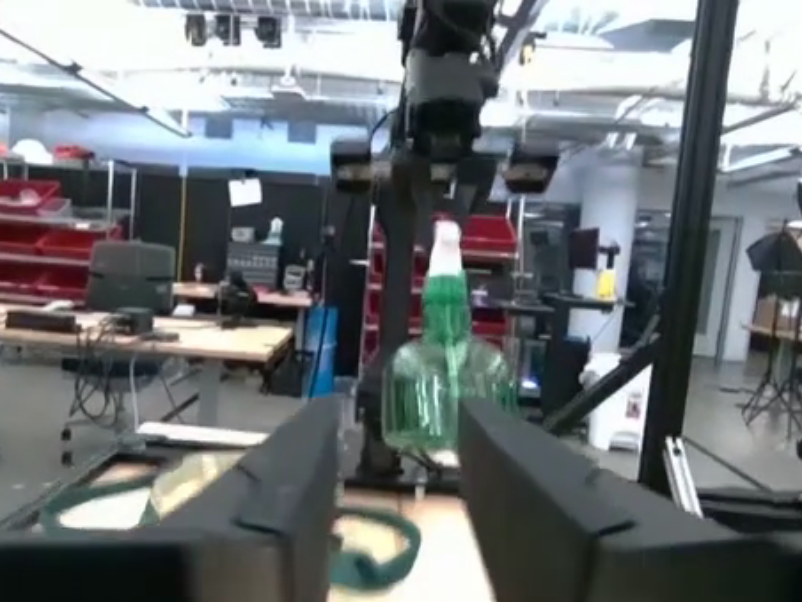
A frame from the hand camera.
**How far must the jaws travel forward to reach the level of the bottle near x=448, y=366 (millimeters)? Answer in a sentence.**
To be level with the bottle near x=448, y=366, the gripper must still advance 229mm.

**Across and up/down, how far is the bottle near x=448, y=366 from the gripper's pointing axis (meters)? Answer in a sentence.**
The alignment correction needed for the bottle near x=448, y=366 in the gripper's own frame is 0.050m right and 0.090m down.

